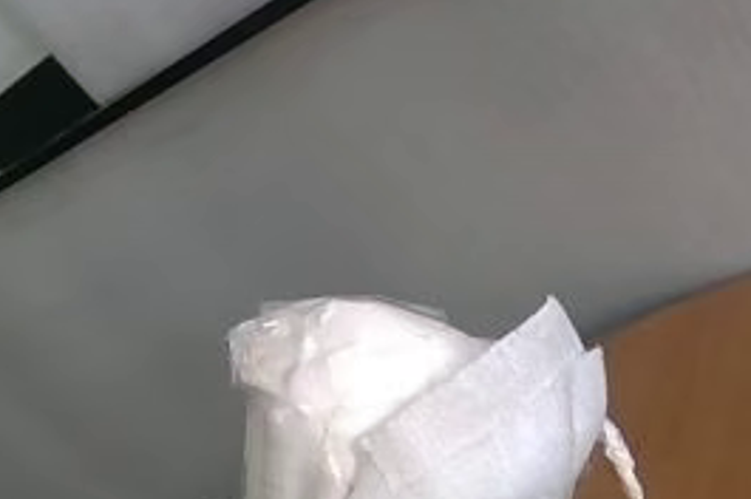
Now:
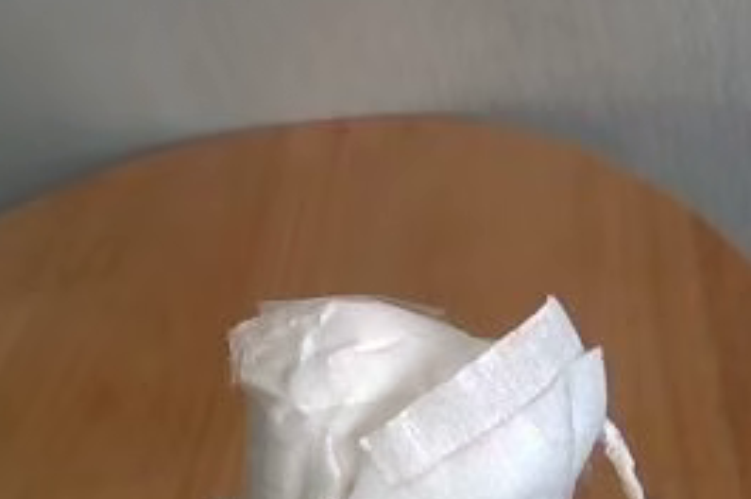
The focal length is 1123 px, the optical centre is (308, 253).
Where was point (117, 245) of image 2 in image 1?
[671, 412]
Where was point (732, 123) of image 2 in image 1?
out of view
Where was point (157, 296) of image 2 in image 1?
[743, 471]
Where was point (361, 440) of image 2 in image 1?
moved
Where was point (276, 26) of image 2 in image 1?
out of view
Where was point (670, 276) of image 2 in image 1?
out of view
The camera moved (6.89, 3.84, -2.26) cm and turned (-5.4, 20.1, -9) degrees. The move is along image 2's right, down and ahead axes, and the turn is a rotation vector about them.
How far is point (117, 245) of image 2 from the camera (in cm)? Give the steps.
In image 1: (671, 412)
Lens distortion: small
Corrected for the turn = (671, 412) rotated by (5.4, -20.1, 9) degrees = (246, 321)
Disparity in x = 246 - 117 = 129 px
Pixels from centre = 246 - 308 = -62 px
Depth = (focal length × move right - pixels from centre × move ahead) / disparity = (1123 × 6.89 - (-62) × (-2.26)) / 129 = (7737.47 - 140.12) / 129 = 7597.35 / 129 = 58.9 cm
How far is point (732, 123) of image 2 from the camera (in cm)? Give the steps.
In image 1: out of view, so can't triangulate
Estimated depth ≈ 50.4 cm
